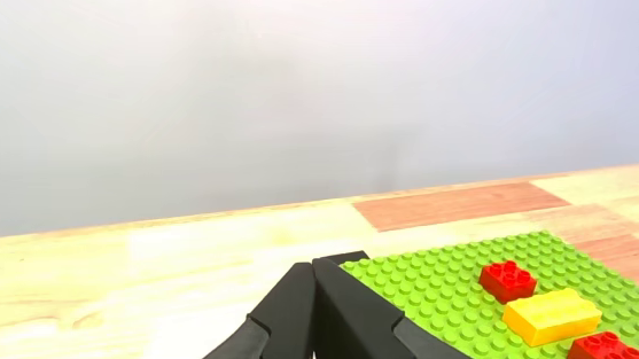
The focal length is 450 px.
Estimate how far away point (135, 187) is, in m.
1.024
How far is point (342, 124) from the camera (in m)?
1.115
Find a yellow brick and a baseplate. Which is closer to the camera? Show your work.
Yellow brick: pixel (555, 315), depth ≈ 34.2 cm
Baseplate: pixel (430, 283), depth ≈ 40.7 cm
Depths: 34.2 < 40.7
Closer to the camera: yellow brick
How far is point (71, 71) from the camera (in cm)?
88.4
